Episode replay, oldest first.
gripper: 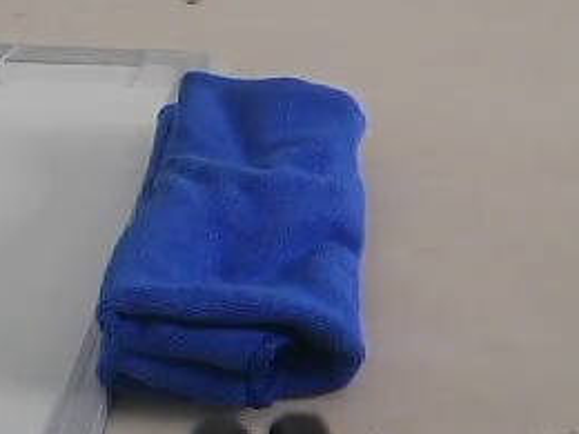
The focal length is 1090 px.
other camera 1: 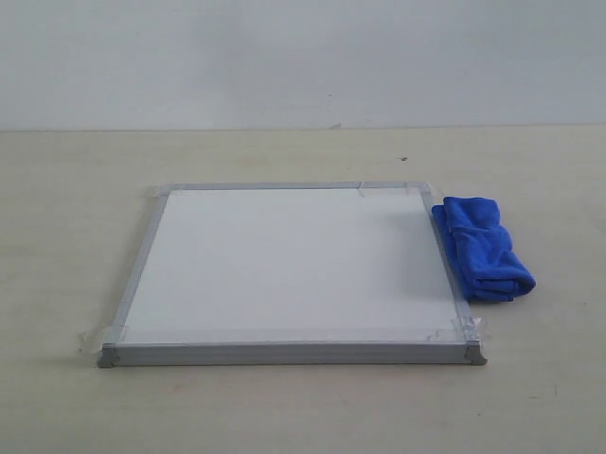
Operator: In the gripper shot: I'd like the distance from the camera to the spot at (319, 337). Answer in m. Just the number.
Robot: 0.351
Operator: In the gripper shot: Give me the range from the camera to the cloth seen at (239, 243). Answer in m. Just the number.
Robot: 0.378
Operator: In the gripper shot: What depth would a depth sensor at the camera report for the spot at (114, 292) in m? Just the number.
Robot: 0.341
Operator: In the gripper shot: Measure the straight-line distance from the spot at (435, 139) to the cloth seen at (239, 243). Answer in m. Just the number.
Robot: 0.135
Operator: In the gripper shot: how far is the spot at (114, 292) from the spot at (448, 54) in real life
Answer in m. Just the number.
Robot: 0.258
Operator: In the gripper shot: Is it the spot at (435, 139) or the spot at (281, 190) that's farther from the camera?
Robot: spot at (435, 139)
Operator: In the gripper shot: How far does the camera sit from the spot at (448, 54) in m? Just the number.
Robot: 0.536
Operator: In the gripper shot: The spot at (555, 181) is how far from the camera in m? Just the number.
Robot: 0.452
